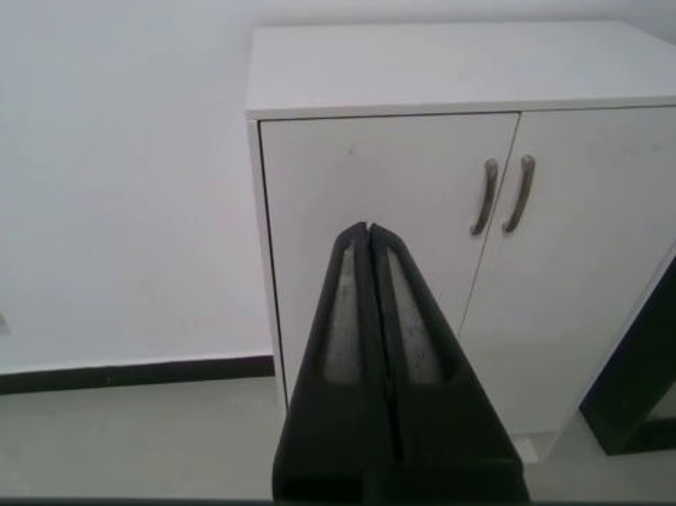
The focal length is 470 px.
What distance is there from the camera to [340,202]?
418mm

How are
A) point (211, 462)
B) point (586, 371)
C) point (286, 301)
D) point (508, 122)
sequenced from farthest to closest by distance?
1. point (211, 462)
2. point (586, 371)
3. point (286, 301)
4. point (508, 122)

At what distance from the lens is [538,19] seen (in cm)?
59.6

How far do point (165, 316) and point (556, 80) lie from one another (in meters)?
0.717

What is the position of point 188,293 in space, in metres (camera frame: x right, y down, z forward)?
(-0.264, 0.070, 0.820)

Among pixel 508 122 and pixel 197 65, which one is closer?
pixel 508 122

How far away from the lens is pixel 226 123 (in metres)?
0.632

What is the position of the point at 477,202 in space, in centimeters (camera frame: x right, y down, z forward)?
(12.9, -4.7, 44.5)

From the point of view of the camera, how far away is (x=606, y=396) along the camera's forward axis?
2.832 feet

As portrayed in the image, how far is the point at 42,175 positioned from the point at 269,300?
16.23 inches

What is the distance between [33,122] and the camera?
1.964 feet

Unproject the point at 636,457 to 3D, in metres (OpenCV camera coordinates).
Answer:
(0.567, 0.391, 0.896)

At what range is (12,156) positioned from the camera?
2.048ft

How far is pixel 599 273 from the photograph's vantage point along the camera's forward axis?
53.7cm

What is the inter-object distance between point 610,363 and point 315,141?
2.427 feet

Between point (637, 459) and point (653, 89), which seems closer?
point (653, 89)

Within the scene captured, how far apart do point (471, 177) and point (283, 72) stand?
19.1 centimetres

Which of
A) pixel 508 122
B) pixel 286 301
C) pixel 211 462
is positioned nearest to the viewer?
pixel 508 122

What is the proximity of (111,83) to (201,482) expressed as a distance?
0.668 m

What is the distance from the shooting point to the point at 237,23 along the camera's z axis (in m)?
0.557

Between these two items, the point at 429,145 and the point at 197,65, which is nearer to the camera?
the point at 429,145

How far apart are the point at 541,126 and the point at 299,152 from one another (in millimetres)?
207

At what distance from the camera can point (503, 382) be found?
0.663 metres
